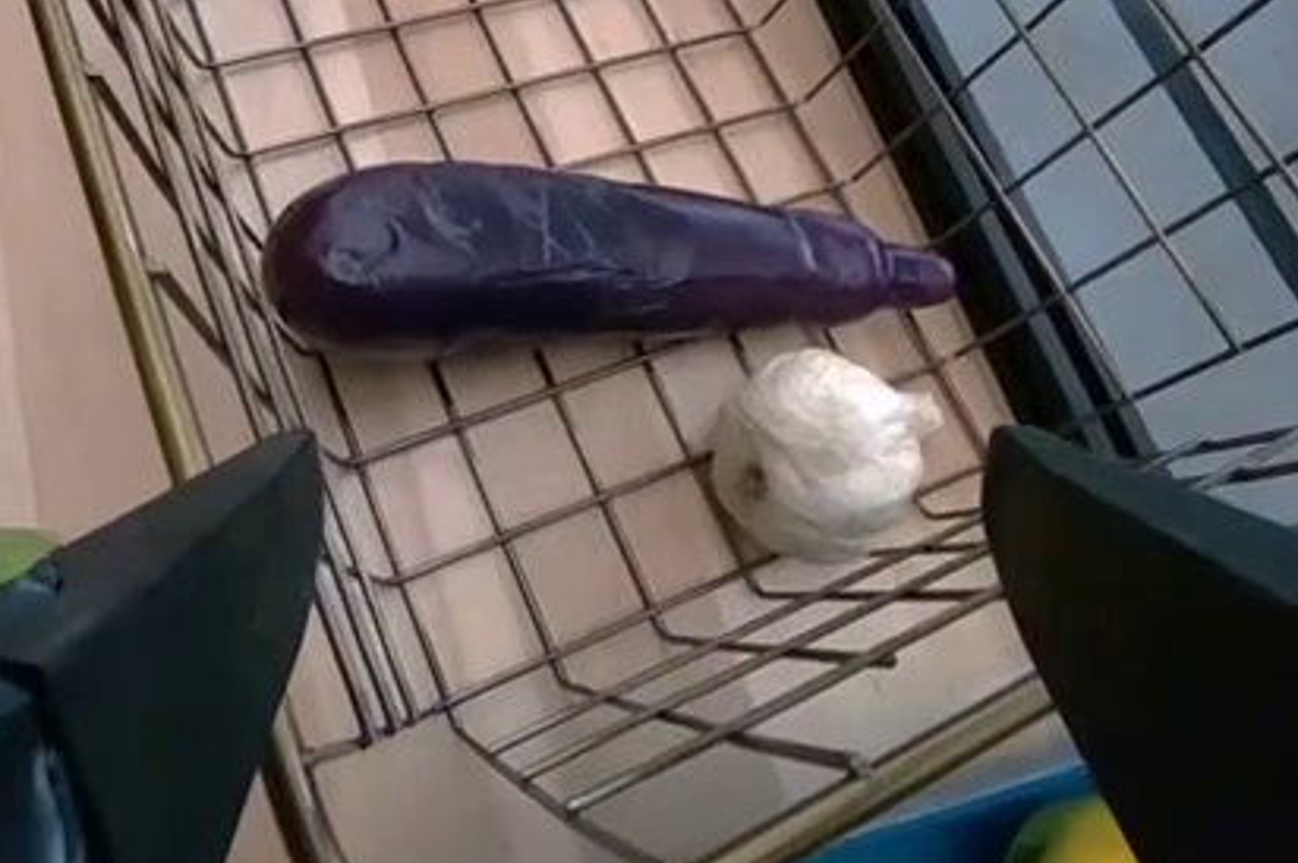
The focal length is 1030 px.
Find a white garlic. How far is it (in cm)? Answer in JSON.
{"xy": [817, 426], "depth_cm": 21.7}
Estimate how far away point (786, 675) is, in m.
0.24
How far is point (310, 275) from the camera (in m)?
0.21
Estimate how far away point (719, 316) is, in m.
0.25
